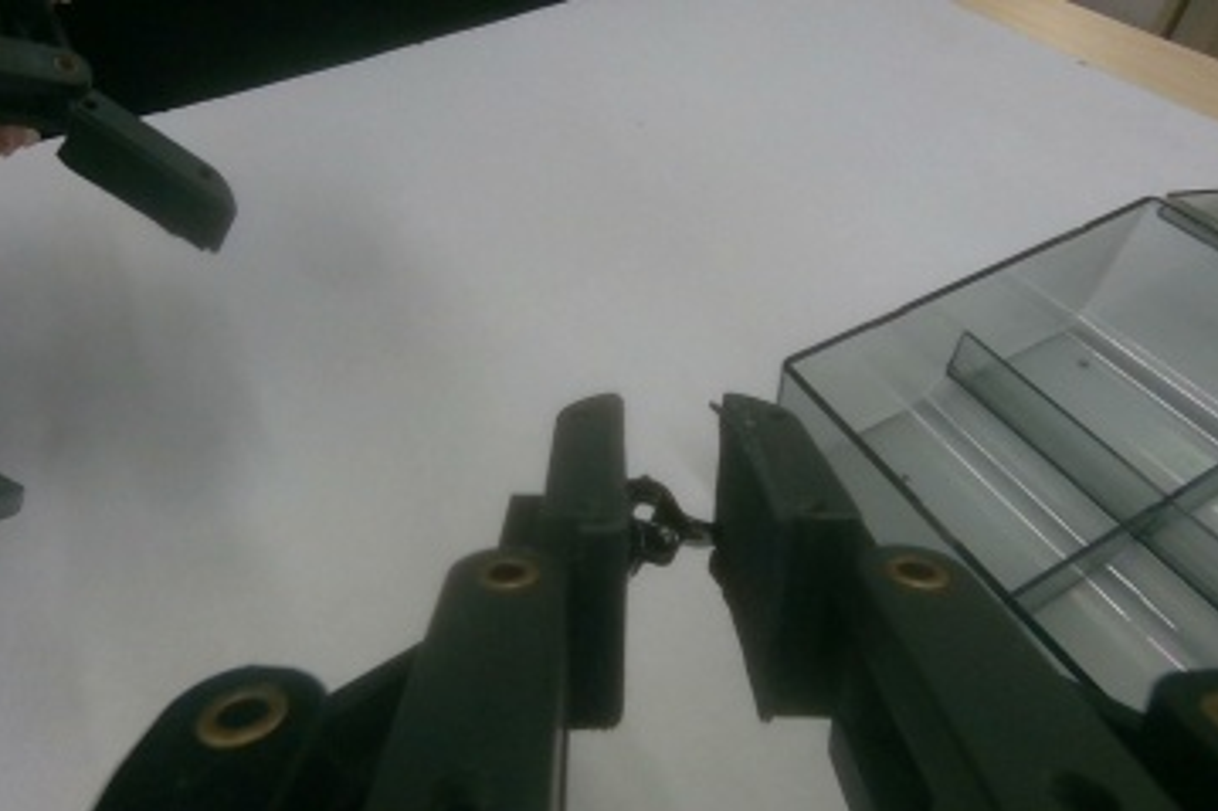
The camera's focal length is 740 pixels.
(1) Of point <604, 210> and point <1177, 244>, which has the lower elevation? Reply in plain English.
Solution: It's point <604, 210>.
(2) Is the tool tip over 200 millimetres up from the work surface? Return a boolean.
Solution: false
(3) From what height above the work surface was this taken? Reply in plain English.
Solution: The camera is at 169 millimetres.
